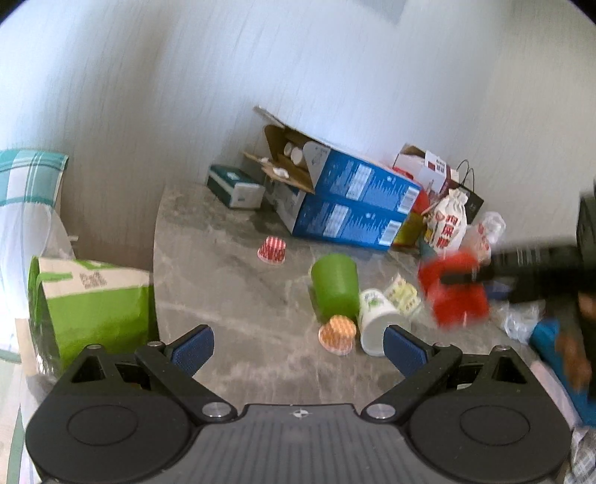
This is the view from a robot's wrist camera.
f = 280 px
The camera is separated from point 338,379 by 29.3 centimeters.
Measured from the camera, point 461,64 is 72.4 centimeters away.
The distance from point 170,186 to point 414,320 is 59.8 centimeters.
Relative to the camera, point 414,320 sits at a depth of 45.8 centimeters.
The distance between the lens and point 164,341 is 25.3 centimeters.
